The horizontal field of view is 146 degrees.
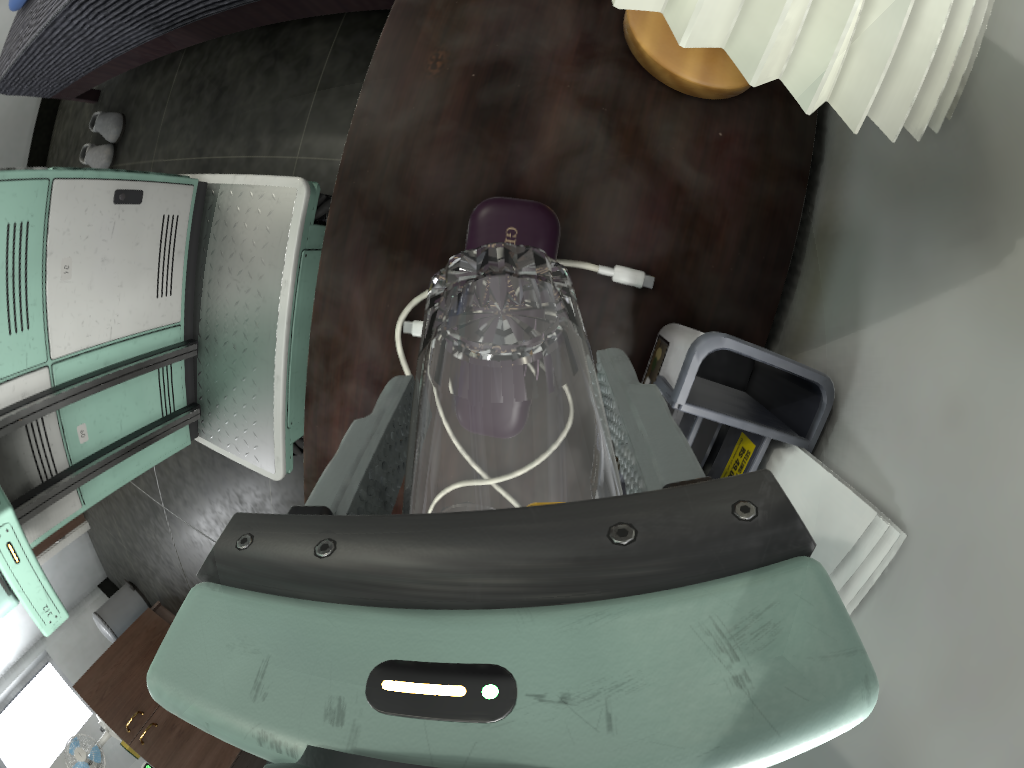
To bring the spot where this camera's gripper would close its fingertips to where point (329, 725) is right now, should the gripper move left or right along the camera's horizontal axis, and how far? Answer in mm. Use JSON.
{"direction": "left", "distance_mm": 20}

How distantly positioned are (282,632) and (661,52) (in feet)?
0.973

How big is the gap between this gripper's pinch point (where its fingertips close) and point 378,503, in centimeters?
6.8

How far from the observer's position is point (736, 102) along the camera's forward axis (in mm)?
192

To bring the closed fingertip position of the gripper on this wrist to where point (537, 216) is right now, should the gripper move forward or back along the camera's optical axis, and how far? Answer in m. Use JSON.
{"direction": "forward", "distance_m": 0.051}

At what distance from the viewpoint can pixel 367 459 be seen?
106mm

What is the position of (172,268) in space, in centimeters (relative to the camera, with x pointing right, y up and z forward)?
(-61.1, 20.8, 51.8)

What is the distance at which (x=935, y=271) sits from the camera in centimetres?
10.1

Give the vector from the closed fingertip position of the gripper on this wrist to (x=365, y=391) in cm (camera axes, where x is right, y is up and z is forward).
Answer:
(-10.7, -0.5, 13.3)

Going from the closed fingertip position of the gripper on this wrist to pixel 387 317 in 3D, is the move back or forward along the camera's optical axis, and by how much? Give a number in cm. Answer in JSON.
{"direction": "forward", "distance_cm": 11.4}

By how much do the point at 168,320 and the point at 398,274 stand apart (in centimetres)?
63.0

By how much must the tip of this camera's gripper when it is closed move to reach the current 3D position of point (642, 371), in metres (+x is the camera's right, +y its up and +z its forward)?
(0.088, 0.009, 0.102)

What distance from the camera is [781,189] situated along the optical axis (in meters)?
0.205

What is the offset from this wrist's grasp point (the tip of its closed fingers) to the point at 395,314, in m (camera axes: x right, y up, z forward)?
(-0.078, 0.048, 0.112)

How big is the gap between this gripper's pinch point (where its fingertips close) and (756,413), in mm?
145

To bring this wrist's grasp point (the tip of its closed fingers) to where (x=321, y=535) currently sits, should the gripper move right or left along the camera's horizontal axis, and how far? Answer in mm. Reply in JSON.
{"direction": "left", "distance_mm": 33}

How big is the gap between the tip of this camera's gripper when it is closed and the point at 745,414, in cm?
12.9

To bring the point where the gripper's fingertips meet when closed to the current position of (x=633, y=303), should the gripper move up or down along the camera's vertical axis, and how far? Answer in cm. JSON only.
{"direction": "up", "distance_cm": 5.1}

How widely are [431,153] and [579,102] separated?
0.102 metres

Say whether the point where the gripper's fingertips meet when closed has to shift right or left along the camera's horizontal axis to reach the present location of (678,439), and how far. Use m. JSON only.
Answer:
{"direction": "right", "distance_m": 0.043}
